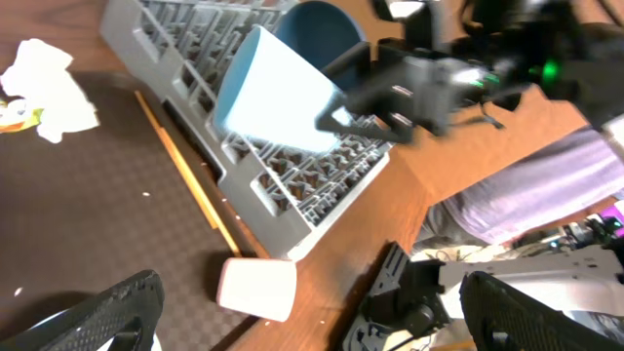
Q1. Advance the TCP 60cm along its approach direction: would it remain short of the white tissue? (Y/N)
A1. N

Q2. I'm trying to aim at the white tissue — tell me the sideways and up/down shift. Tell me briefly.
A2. Roughly 32.6cm left and 1.2cm up.

